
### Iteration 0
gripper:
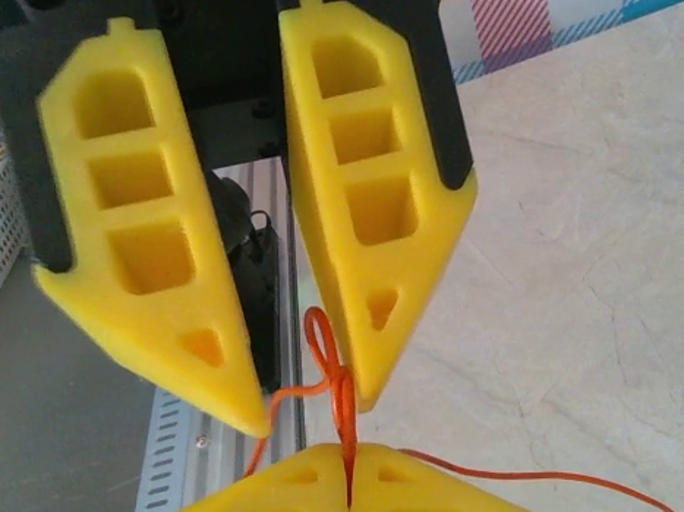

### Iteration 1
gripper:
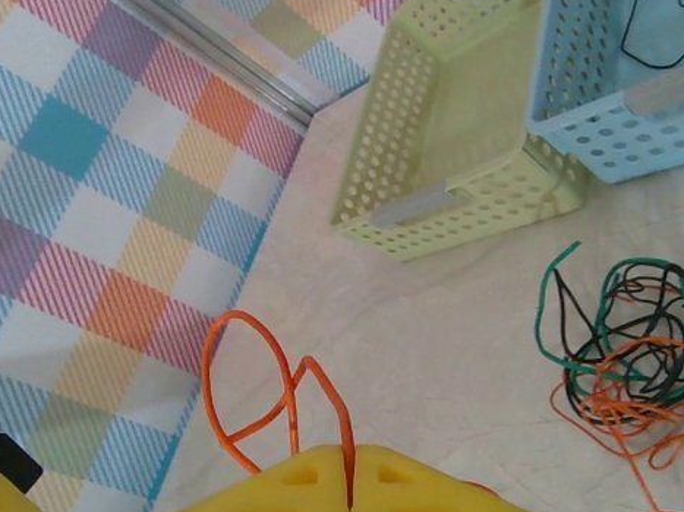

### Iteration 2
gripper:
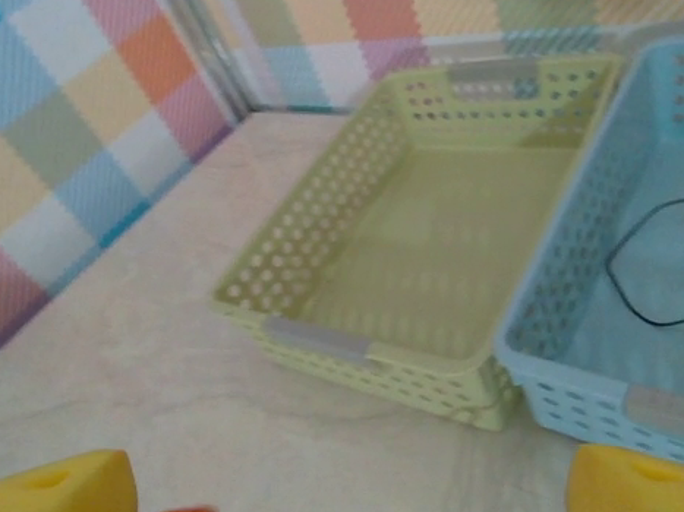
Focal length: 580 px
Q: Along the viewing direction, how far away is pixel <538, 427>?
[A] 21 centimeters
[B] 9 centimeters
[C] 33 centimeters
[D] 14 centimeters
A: [C] 33 centimeters
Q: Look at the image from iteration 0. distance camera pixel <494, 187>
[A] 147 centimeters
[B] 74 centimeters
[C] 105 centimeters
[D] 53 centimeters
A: [D] 53 centimeters
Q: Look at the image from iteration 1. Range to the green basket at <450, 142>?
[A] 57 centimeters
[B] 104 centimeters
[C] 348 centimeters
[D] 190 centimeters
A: [A] 57 centimeters
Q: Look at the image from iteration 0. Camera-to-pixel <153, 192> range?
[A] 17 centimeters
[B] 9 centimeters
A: [B] 9 centimeters
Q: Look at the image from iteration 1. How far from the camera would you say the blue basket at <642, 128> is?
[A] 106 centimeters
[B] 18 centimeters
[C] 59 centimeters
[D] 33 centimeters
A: [D] 33 centimeters
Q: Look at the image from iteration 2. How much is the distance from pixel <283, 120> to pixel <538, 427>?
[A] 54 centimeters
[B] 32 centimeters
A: [A] 54 centimeters
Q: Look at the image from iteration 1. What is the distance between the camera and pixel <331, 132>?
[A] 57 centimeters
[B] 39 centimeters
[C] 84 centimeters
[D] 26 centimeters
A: [C] 84 centimeters
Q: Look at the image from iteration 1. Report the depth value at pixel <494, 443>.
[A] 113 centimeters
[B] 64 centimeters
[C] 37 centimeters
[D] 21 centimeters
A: [C] 37 centimeters
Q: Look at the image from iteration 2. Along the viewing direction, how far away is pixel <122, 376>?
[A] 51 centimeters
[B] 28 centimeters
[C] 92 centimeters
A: [A] 51 centimeters
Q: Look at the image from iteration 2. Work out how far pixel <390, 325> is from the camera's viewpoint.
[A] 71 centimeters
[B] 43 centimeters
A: [B] 43 centimeters
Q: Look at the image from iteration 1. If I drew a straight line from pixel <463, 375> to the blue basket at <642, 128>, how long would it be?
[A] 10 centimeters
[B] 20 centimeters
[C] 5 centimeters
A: [B] 20 centimeters
